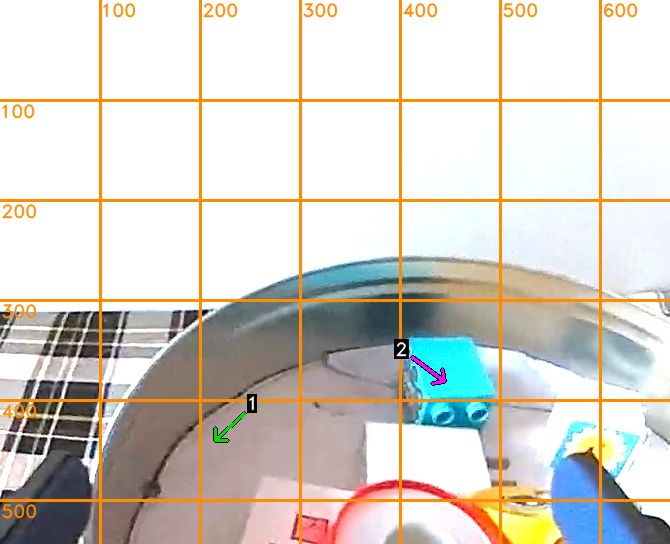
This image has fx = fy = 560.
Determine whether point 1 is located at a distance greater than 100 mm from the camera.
yes
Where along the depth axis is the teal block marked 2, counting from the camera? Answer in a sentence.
From where the picture was taken, the teal block marked 2 is about 223 mm away.
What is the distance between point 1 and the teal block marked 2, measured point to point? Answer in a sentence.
A straight line from point 1 to the teal block marked 2 would be 95 mm long.
